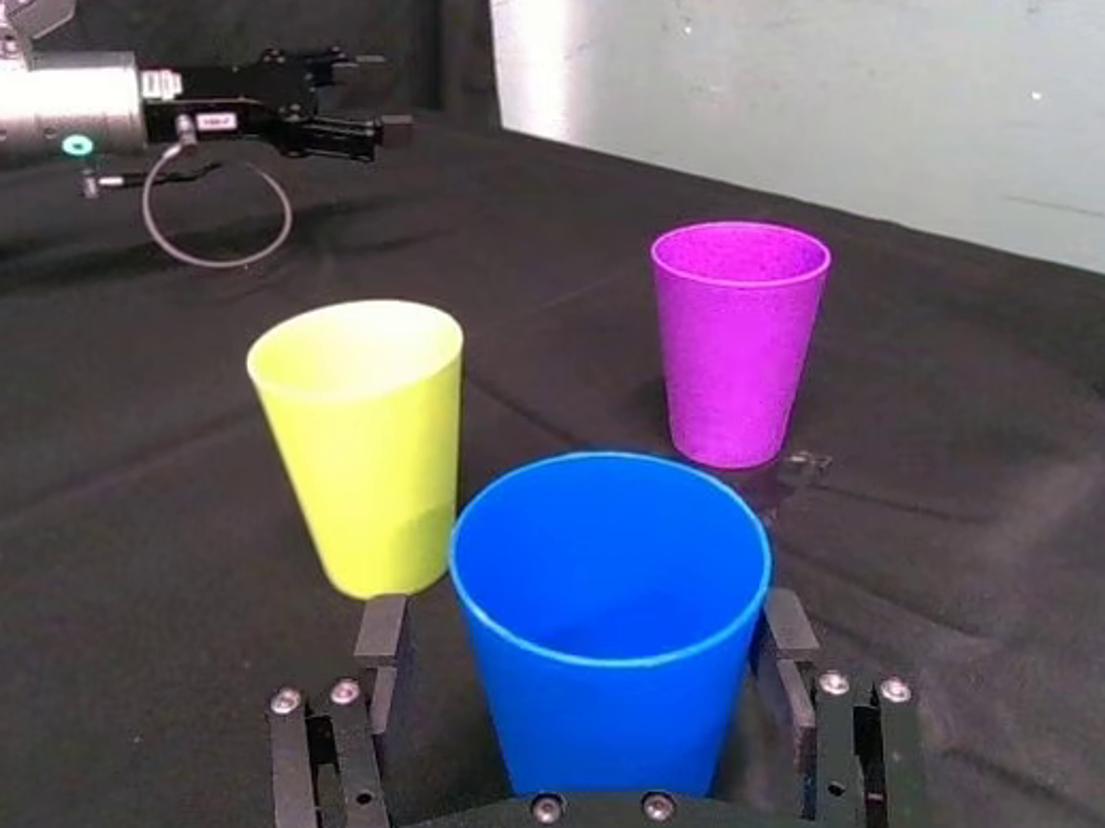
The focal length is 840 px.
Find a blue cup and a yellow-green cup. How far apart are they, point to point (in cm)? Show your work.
Blue cup: pixel (611, 615), depth ≈ 21.5 cm
Yellow-green cup: pixel (365, 440), depth ≈ 22.8 cm
Offset in the image plane ≈ 7.9 cm
Depth offset = 22.8 − 21.5 = 1.3 cm
Distance = √(offset in the image plane² + depth offset²) = √(7.9² + 1.3²) = 8.0 cm
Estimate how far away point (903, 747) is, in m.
0.142
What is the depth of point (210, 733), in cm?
22.7
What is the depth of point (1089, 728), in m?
0.215
